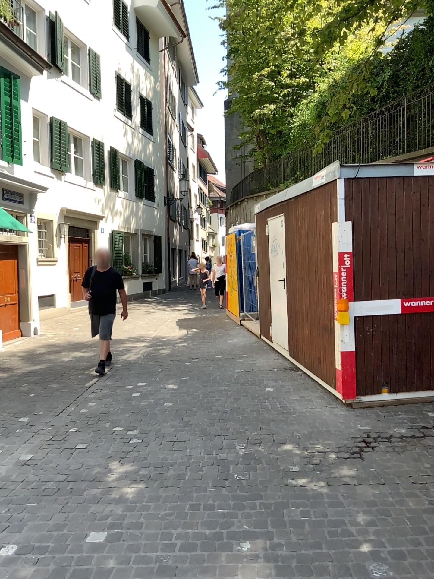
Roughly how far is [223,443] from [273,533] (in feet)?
4.53

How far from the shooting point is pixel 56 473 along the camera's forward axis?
3.66 m

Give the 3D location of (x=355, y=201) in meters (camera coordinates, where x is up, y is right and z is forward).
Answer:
(0.87, 1.38, 4.88)

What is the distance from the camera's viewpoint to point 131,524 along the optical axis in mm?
2900

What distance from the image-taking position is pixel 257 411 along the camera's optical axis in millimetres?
4867

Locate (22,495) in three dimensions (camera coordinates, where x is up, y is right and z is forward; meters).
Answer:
(-1.44, -1.35, 3.34)

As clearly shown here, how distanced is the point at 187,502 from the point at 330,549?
3.19 feet

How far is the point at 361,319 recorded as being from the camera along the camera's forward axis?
487 cm

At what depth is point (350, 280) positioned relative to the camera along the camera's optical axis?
15.9 ft

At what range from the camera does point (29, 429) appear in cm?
457

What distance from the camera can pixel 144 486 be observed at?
338cm

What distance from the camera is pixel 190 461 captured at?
377cm

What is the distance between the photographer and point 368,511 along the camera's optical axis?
9.64 ft

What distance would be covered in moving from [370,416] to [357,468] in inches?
46.0

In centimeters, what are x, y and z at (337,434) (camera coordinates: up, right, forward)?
(-127, 103, 419)
